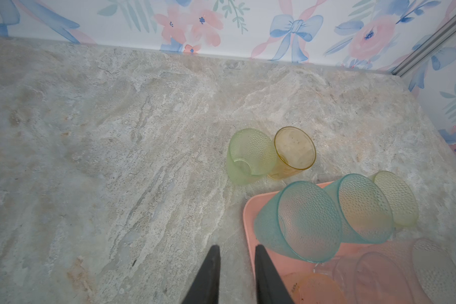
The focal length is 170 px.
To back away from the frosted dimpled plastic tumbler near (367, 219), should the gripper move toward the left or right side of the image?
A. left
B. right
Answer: A. left
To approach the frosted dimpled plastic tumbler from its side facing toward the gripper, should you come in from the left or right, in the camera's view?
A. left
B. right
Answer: A. left
